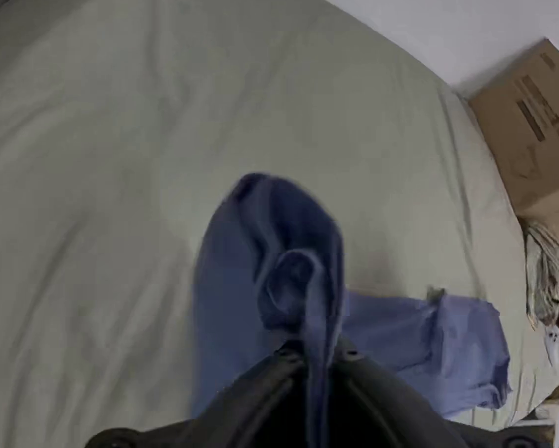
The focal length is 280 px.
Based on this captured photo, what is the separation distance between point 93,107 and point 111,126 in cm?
4.2

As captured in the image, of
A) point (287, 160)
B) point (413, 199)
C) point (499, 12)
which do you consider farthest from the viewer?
point (499, 12)

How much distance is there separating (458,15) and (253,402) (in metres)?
1.164

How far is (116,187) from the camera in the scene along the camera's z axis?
25.2 cm

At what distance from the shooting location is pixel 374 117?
50.1cm

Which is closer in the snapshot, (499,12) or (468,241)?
(468,241)

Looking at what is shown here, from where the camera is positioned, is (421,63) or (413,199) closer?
(413,199)

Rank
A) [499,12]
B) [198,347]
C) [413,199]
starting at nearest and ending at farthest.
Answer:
[198,347] < [413,199] < [499,12]

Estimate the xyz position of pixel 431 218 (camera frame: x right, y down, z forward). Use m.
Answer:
(0.267, -0.010, 0.446)

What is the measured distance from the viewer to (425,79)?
31.47 inches

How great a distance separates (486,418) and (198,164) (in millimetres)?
594

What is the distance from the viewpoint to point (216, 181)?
0.302 metres

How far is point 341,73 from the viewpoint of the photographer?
0.527m

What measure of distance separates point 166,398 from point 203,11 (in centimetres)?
60.5

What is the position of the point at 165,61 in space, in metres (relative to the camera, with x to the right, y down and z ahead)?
(-0.171, -0.230, 0.343)

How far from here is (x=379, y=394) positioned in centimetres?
6.5

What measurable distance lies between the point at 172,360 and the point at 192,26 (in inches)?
19.48

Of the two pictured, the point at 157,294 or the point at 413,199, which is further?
the point at 413,199

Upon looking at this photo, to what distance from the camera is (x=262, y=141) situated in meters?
0.353

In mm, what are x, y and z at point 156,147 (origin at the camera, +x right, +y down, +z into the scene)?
(-138, -84, 288)

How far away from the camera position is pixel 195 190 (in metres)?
0.287

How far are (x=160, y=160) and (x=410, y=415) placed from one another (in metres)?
0.303

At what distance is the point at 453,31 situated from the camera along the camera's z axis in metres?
0.727
